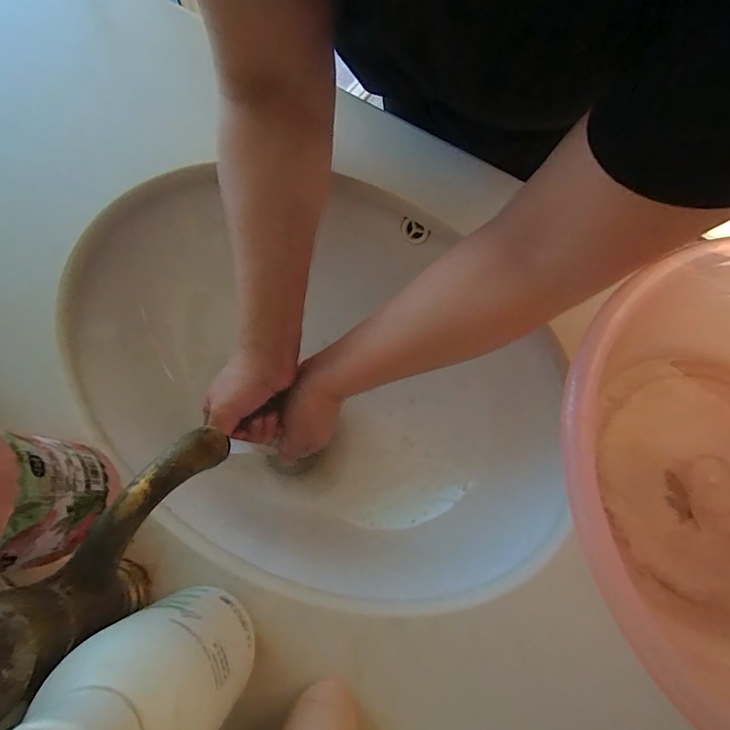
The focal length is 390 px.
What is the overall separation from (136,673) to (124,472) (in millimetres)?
170

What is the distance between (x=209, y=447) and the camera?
0.242 m

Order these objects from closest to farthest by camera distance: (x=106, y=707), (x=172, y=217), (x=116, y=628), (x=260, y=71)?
(x=106, y=707), (x=116, y=628), (x=260, y=71), (x=172, y=217)

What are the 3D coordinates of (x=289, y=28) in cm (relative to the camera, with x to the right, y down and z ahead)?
(-4.9, -22.0, 25.4)

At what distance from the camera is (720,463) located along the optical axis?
299mm

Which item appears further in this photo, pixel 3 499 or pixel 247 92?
pixel 247 92

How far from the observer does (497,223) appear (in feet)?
0.907

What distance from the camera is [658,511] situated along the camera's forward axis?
0.943 ft

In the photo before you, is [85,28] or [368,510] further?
[85,28]

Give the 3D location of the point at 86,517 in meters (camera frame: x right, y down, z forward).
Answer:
(-0.181, 0.099, 0.253)

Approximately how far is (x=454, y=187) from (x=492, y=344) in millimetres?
177

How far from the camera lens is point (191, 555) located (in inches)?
10.77

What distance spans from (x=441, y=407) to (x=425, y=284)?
181 millimetres

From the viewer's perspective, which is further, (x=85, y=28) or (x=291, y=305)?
(x=85, y=28)

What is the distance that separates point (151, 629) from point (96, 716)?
41mm

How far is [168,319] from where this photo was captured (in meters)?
0.424

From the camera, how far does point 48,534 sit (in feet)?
0.738

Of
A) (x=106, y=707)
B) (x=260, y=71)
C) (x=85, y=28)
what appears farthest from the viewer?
(x=85, y=28)

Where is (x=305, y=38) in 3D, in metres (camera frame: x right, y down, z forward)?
(-0.040, -0.223, 0.266)

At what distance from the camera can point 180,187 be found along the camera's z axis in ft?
1.358

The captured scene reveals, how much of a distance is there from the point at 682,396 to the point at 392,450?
0.272 m

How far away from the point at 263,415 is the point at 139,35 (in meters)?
0.824

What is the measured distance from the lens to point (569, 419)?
0.715ft
